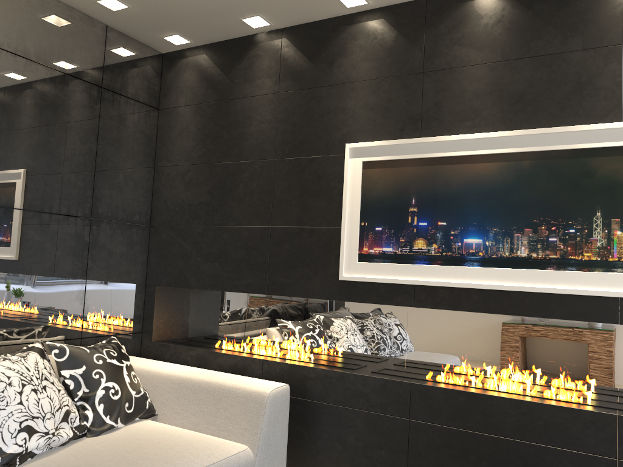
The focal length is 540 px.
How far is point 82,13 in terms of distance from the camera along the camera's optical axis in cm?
345

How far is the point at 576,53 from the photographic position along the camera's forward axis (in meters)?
2.63

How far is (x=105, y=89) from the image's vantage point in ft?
11.9

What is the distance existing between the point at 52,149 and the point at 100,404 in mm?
1563

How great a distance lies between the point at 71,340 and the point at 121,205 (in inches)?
37.6

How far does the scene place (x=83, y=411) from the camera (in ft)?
8.89

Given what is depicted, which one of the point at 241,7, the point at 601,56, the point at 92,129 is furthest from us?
the point at 92,129

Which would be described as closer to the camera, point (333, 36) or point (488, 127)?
point (488, 127)

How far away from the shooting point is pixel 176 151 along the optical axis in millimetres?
3902

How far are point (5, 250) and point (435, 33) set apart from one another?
270 cm

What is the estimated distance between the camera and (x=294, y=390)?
10.7 feet

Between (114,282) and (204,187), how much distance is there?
90cm

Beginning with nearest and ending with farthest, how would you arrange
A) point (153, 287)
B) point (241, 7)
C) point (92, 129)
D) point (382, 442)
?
point (382, 442) → point (241, 7) → point (92, 129) → point (153, 287)

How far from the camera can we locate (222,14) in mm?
3382

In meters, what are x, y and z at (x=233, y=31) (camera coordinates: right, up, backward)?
(-0.52, 1.36, -3.62)

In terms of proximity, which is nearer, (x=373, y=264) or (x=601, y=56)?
(x=601, y=56)

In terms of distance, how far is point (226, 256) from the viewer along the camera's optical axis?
3.59m

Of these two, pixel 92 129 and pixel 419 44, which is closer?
pixel 419 44

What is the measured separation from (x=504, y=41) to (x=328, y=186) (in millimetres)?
1232

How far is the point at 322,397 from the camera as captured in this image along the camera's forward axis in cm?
315

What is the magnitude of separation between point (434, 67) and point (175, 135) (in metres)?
1.93

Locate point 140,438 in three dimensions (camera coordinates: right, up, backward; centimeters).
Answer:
(-84, -101, -266)

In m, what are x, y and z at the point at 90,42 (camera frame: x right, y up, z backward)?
(-1.43, 1.24, -3.51)
